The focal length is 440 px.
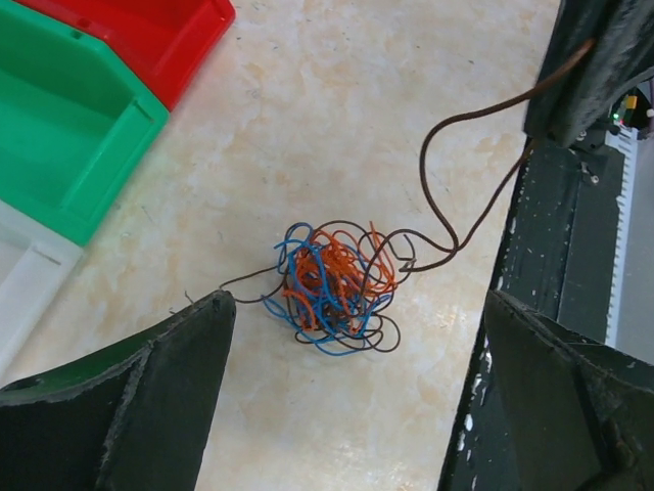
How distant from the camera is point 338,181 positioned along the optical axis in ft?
1.295

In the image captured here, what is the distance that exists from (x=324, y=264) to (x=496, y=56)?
357 millimetres

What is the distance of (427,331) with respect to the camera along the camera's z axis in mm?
365

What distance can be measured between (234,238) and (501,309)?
264 mm

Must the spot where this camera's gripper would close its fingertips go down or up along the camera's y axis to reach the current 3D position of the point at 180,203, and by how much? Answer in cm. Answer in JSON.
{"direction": "up", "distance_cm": 5.3}

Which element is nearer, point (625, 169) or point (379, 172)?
point (379, 172)

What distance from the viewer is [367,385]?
0.342 m

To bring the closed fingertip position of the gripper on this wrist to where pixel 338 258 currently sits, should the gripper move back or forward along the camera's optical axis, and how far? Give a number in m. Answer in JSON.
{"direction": "forward", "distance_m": 0.154}

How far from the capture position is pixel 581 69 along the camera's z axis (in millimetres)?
102

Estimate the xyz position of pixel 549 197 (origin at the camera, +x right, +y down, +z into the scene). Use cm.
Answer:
(22.8, -4.9, 43.6)

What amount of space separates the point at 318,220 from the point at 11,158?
23.3cm

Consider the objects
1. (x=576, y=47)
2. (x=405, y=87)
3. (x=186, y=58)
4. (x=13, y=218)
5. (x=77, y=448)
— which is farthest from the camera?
(x=405, y=87)

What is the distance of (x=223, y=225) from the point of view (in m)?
0.359

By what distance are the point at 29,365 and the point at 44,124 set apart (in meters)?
0.182

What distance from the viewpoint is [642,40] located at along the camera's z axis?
0.354ft

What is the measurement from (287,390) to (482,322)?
17.8 cm

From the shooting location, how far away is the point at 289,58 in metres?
0.426

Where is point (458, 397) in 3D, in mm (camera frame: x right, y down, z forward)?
(107, 124, 353)

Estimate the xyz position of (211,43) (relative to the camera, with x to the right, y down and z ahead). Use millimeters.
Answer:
(-98, -171, 379)

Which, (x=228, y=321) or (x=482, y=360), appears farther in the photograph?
(x=482, y=360)

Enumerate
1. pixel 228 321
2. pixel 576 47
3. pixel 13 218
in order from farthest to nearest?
pixel 13 218
pixel 228 321
pixel 576 47

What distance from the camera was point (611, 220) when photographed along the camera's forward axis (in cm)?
43.9

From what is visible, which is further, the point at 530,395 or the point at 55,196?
the point at 55,196

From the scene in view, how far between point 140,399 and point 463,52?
49.8 cm

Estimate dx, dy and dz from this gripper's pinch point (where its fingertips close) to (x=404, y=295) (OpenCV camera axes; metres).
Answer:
(0.055, 0.023, 0.223)

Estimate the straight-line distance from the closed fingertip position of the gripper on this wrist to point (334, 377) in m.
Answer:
0.206

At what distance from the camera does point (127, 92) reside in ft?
1.065
